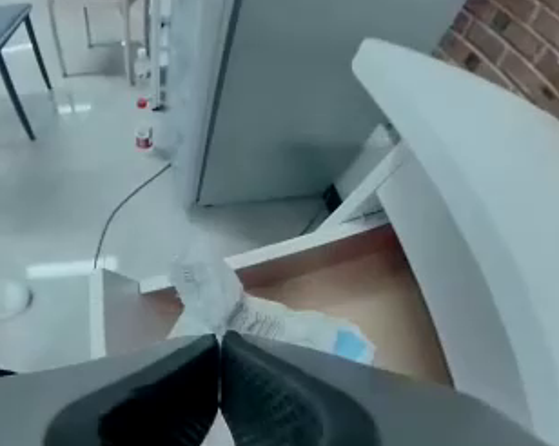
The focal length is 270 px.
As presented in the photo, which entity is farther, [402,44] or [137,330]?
[402,44]

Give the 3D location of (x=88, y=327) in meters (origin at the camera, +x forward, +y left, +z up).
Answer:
(0.679, 0.555, -0.331)

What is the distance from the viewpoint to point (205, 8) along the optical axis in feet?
1.243

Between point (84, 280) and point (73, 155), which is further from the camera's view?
point (73, 155)

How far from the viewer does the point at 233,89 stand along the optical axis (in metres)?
0.550

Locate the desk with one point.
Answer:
[505, 223]

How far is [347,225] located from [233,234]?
0.762 meters

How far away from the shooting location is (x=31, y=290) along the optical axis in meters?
0.640

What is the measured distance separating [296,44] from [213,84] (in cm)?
19.2

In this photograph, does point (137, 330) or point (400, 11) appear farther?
point (400, 11)

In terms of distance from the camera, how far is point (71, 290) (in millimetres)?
697

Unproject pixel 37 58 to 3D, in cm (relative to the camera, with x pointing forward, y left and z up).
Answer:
(78.0, 102.7, 71.9)

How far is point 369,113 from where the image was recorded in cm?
79.3

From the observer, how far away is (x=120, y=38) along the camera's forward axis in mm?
1265

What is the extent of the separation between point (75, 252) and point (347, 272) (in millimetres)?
844

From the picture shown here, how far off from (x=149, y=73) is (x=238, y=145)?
704mm

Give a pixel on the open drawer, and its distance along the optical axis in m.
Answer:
(387,310), 0.330 m

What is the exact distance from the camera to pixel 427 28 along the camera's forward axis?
1.837 feet

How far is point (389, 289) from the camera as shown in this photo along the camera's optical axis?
1.107 ft
